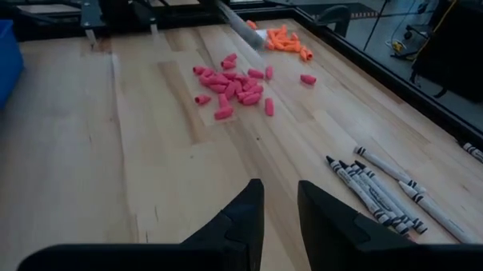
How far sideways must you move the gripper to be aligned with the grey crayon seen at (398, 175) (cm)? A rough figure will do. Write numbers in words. right: thirteen centimetres
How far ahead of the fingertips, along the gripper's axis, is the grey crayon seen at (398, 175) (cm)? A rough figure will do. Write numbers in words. fifteen centimetres
